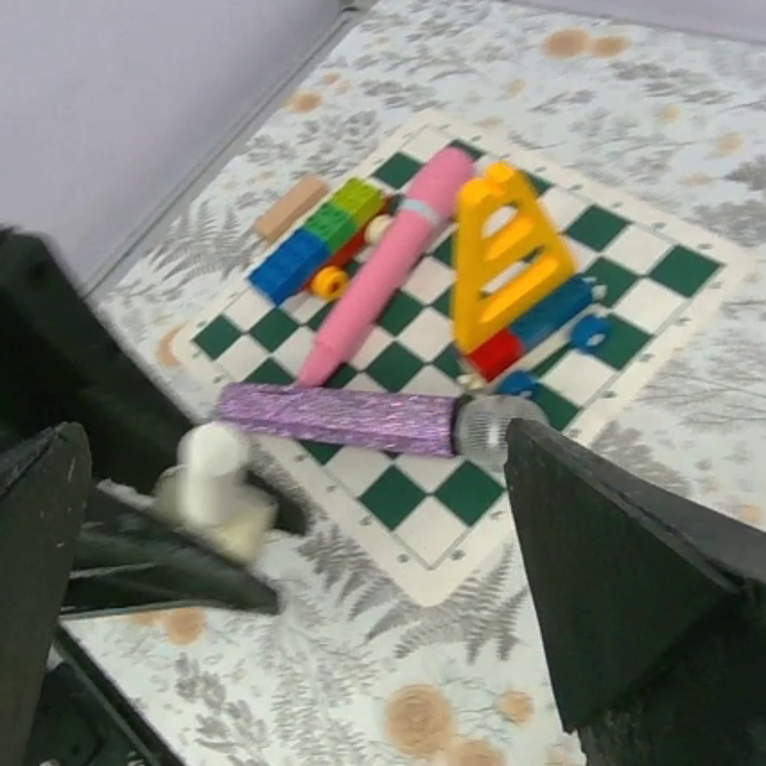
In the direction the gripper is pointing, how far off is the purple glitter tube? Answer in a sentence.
The fingertips would come level with the purple glitter tube after a forward move of 219 millimetres.
